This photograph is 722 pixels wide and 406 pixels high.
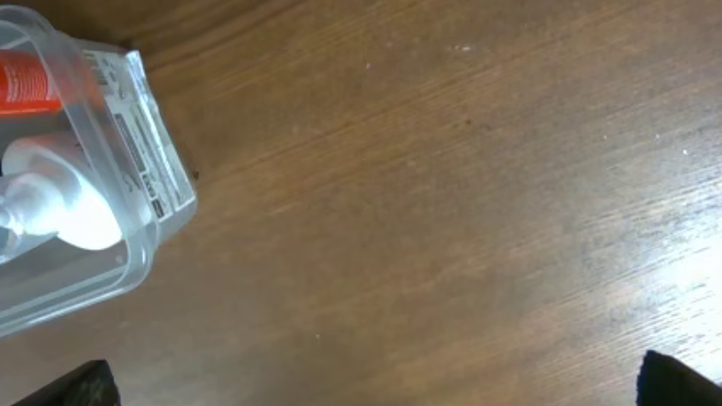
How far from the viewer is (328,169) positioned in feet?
1.087

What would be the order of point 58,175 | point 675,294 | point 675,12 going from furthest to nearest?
1. point 675,294
2. point 675,12
3. point 58,175

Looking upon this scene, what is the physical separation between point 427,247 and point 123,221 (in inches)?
6.85

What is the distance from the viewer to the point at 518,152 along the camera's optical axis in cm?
32.0

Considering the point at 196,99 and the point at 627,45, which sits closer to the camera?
the point at 627,45

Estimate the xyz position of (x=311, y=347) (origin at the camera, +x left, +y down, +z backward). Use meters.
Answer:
(0.032, 0.093, -0.359)

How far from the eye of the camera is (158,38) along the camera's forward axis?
32.2cm

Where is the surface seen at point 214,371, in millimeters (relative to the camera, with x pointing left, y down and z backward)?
(98, 112, -370)

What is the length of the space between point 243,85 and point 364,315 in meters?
0.160

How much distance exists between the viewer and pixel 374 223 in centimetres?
33.7

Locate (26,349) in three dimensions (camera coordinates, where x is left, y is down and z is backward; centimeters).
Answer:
(23.2, 10.1, -37.9)

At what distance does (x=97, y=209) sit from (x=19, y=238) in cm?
3.9

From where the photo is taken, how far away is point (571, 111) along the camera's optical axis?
312 mm

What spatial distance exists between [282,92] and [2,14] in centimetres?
14.3

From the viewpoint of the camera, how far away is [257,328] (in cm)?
36.0

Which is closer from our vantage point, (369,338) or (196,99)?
(196,99)

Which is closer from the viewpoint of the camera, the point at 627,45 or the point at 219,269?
the point at 627,45

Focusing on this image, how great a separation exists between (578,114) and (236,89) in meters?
0.198

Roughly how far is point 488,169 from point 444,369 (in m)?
0.132

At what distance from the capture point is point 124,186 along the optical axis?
250 millimetres

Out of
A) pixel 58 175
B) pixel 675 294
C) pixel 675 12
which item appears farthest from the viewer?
pixel 675 294

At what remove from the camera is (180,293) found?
359mm

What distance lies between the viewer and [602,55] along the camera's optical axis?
0.997ft
